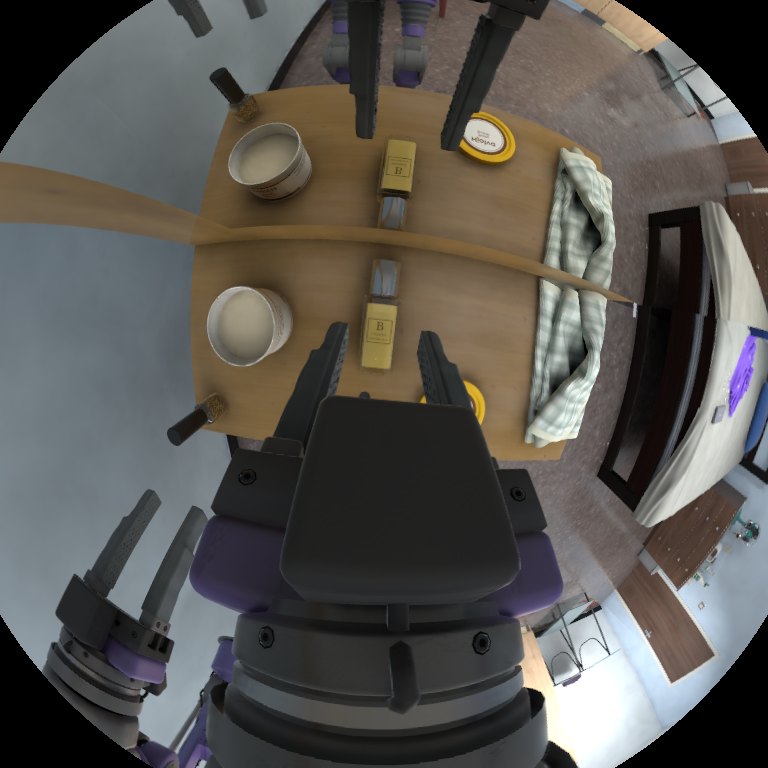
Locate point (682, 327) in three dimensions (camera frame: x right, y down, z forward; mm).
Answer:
(1368, -259, 666)

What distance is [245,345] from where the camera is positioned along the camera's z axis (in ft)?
0.680

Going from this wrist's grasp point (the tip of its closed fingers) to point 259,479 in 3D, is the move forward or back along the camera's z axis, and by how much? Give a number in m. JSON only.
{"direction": "back", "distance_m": 0.110}

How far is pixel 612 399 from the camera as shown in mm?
1105

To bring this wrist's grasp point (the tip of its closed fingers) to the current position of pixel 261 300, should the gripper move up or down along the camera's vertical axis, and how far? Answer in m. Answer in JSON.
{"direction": "up", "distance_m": 0.039}

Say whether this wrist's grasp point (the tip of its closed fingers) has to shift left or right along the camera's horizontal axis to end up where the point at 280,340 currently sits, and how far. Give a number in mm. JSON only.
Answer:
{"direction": "left", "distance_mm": 87}

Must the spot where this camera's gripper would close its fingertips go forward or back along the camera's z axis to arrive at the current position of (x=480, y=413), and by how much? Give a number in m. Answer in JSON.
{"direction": "forward", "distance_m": 0.090}

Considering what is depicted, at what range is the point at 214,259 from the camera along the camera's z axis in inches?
8.34

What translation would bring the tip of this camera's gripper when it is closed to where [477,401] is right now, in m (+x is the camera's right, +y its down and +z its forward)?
(0.092, 0.046, 0.087)

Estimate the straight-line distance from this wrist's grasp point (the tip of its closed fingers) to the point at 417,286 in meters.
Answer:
0.090

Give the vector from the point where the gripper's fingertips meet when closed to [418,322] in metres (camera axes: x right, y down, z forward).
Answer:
(0.031, -0.027, 0.071)

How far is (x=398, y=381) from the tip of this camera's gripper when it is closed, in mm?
92

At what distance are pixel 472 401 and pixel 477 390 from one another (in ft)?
0.040

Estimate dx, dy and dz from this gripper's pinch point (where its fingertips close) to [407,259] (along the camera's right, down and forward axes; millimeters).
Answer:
(21, -81, 54)

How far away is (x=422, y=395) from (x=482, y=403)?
0.061 meters

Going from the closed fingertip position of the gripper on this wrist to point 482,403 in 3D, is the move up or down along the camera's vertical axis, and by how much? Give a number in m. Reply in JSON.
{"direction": "down", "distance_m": 0.048}

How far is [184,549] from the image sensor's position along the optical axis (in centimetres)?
12.9

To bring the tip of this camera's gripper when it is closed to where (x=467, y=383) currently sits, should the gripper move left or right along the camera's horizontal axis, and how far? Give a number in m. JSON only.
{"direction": "right", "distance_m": 0.079}

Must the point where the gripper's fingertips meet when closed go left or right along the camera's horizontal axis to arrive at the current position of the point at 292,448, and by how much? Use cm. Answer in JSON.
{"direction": "left", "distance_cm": 2.7}

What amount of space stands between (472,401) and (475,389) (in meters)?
0.013
